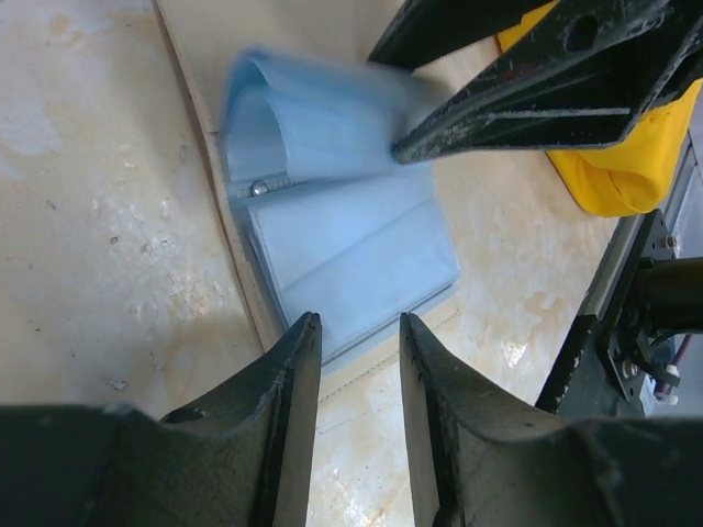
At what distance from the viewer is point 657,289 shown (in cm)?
37.6

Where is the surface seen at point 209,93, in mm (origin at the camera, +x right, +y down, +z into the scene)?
(-47, -56, 157)

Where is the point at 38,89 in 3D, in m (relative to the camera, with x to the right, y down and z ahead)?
(-0.082, -0.046, 0.125)

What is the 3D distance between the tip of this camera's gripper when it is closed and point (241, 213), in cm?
5.3

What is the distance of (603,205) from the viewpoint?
33.5 cm

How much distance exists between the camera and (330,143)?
15.0 centimetres

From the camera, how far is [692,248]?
21.48 inches

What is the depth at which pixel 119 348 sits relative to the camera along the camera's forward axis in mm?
133

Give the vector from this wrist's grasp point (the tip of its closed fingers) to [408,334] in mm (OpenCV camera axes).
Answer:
(12, -1, -26)

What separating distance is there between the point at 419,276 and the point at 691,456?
0.17m

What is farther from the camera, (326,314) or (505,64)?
(326,314)

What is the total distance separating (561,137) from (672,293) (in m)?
0.28

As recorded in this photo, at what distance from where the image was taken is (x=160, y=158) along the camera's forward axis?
145 mm

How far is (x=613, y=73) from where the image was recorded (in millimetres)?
147

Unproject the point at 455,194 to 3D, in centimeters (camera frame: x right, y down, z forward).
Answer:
(5.4, -3.6, 24.5)

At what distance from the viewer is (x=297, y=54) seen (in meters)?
0.18

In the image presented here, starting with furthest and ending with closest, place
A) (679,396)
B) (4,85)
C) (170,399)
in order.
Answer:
1. (679,396)
2. (170,399)
3. (4,85)

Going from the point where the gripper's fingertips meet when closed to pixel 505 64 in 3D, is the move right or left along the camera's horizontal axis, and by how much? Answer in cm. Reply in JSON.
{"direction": "right", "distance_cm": 4.2}

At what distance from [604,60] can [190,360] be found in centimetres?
15.9

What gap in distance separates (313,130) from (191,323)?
7.0 cm

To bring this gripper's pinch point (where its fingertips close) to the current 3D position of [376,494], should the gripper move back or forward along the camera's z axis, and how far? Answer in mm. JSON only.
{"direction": "forward", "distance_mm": 43}

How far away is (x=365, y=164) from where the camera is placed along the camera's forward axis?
16.9 centimetres

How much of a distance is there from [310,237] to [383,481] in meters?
0.11

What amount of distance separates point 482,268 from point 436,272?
0.06 meters

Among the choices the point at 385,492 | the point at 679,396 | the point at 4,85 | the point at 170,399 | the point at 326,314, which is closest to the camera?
the point at 4,85

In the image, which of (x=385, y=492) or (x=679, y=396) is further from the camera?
(x=679, y=396)

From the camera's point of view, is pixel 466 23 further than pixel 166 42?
Yes
